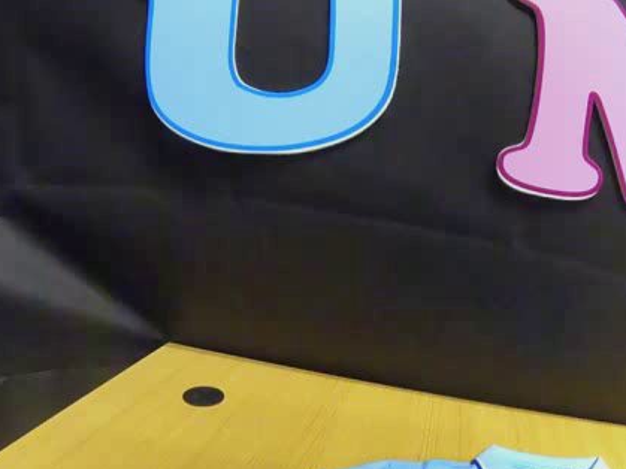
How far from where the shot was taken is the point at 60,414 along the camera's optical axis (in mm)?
478

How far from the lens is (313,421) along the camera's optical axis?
505mm

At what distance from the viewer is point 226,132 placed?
0.518m

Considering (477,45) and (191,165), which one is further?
(191,165)

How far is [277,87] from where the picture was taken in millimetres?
495

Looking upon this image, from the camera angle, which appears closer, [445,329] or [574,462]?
[574,462]

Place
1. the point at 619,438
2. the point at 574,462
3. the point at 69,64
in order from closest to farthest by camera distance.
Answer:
the point at 574,462
the point at 619,438
the point at 69,64

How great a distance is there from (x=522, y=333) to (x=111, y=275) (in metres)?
0.543

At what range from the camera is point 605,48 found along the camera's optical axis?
41.4 centimetres

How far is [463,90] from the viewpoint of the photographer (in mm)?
461

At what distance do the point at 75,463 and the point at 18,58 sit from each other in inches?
24.09

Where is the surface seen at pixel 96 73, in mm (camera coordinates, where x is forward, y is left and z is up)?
(538, 263, 248)

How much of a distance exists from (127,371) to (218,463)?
0.264 metres

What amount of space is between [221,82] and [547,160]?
34.9 centimetres

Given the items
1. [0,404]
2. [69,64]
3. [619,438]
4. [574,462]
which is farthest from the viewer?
[0,404]

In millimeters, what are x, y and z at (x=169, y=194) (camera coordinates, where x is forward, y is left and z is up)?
(567, 170, 60)

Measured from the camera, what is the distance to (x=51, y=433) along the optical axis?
1.426 feet

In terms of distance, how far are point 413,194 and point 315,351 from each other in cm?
27.5

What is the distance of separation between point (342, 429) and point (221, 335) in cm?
24.3

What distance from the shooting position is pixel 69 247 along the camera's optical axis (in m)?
0.619

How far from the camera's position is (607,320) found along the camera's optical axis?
48.3 cm

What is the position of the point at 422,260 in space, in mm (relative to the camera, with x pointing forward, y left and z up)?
(523, -119, -30)

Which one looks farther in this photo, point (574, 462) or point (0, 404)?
point (0, 404)
